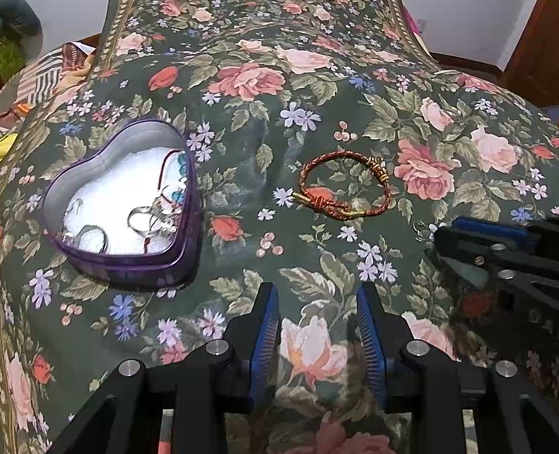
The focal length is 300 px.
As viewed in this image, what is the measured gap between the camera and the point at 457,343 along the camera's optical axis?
5.45 inches

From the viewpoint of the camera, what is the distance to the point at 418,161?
0.707 ft

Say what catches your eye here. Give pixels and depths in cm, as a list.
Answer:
- open purple heart-shaped tin (124, 266): 12.9 cm

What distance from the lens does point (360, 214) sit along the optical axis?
0.184 m

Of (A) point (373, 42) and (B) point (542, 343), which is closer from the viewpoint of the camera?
(B) point (542, 343)

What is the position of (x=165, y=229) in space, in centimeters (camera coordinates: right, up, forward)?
(-5.5, -0.1, 13.7)

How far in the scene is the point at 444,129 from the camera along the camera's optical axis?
0.736ft

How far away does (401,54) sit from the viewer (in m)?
0.541

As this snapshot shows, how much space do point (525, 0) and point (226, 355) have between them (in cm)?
244.7

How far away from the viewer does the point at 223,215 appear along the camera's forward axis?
0.590 ft

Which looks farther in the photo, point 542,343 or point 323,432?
point 323,432

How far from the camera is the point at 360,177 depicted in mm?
205

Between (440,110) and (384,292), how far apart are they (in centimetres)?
18.6

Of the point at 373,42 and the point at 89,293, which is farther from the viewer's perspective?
the point at 373,42

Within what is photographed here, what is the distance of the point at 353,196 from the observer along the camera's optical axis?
19.8cm

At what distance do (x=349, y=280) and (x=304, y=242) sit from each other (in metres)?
0.034

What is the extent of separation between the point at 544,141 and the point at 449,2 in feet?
5.862

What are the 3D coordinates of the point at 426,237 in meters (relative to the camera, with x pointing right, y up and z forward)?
(0.097, -0.008, 0.181)
